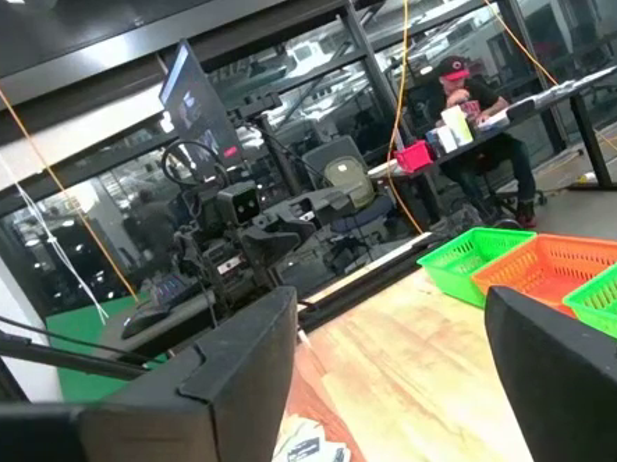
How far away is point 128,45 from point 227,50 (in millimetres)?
619

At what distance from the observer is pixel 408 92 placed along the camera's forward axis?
3553 millimetres

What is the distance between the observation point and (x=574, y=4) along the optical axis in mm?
3774

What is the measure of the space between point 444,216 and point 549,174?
1113 millimetres

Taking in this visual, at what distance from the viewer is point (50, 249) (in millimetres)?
3072

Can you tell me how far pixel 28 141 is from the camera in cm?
294.2

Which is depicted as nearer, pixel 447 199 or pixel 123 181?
pixel 123 181

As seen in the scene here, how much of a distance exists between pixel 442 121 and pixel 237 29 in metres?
1.576

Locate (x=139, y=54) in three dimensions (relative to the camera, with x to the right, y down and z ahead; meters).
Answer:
(-1.069, -1.130, 2.989)

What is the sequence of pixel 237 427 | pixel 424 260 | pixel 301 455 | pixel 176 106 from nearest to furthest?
1. pixel 237 427
2. pixel 301 455
3. pixel 424 260
4. pixel 176 106

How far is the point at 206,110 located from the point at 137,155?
1602 millimetres

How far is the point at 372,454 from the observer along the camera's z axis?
403 mm

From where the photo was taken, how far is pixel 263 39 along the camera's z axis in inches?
127.70

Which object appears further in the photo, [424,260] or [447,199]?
[447,199]

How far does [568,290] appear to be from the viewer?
0.482 metres

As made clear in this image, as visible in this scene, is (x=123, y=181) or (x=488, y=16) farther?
(x=488, y=16)

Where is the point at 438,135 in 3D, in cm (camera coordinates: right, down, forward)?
(75.6, -55.5, 256.1)

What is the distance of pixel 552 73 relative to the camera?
3.818 meters

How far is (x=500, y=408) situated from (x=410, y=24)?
12.018ft

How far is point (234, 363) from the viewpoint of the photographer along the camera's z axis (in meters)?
0.070

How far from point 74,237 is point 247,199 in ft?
9.398

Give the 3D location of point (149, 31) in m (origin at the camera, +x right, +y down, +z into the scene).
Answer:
(-1.011, -1.286, 2.990)

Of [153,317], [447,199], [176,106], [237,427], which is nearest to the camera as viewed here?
[237,427]
